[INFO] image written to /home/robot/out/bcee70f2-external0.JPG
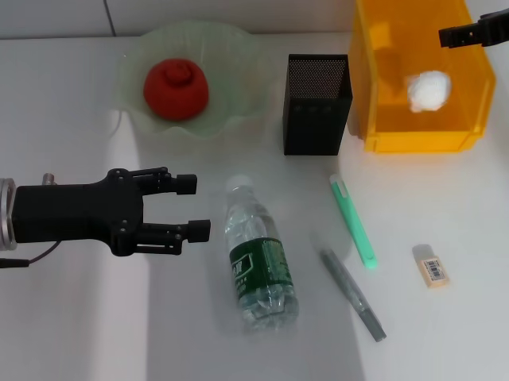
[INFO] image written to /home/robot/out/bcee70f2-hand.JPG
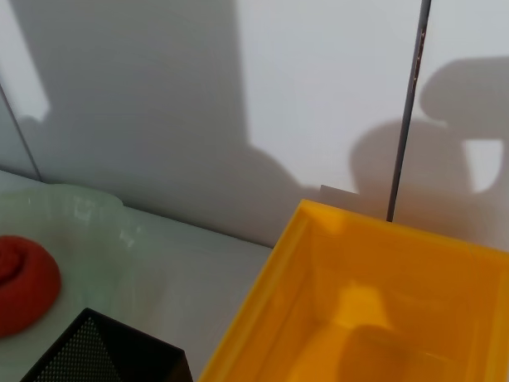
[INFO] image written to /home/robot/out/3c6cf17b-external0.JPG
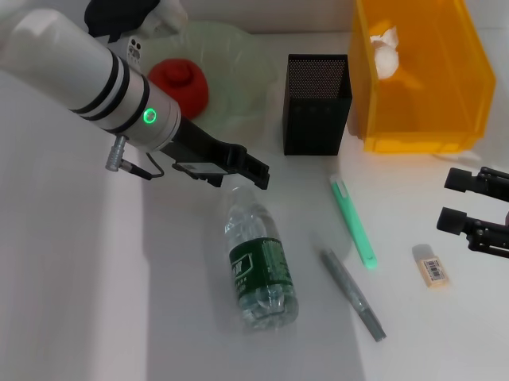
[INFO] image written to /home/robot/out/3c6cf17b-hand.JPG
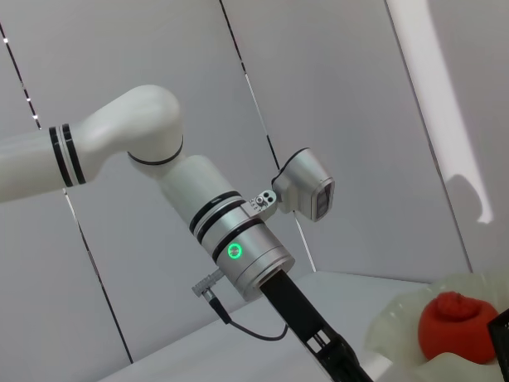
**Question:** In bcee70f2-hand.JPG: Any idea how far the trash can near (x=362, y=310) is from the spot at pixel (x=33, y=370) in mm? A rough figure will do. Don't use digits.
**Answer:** two hundred thirty-six millimetres

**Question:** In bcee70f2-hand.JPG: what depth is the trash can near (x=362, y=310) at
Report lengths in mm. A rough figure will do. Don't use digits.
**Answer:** three hundred ninety-four millimetres

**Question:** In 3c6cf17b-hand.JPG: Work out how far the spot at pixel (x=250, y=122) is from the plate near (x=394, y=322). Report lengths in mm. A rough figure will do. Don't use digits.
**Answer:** five hundred seventy millimetres

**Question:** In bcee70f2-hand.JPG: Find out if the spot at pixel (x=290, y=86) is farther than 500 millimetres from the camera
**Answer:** no

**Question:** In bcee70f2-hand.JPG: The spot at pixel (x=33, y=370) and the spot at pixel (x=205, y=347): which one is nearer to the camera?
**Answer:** the spot at pixel (x=33, y=370)

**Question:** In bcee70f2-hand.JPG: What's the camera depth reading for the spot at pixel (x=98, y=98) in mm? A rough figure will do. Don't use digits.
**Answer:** four hundred sixty-four millimetres

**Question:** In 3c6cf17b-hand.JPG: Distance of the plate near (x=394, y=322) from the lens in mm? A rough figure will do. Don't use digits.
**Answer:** five hundred seventy-seven millimetres

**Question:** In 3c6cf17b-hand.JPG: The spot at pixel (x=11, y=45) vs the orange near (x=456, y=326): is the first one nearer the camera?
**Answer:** no

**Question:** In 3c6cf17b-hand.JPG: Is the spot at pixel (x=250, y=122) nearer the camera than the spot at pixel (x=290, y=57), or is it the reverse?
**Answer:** the spot at pixel (x=290, y=57)

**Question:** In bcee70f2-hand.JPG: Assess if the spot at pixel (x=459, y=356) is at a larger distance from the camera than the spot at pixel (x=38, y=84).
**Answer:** no

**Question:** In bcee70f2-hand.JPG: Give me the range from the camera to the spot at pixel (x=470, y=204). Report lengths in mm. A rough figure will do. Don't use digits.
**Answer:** three hundred sixty-seven millimetres

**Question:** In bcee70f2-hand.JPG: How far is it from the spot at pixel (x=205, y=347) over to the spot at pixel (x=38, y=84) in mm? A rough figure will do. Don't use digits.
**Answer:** two hundred ninety-three millimetres

